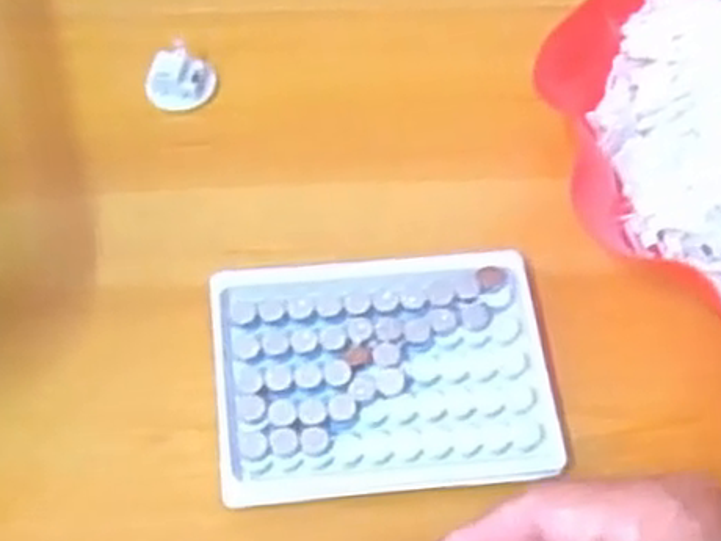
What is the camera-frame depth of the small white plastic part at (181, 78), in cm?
51.8
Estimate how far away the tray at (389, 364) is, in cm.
43.6
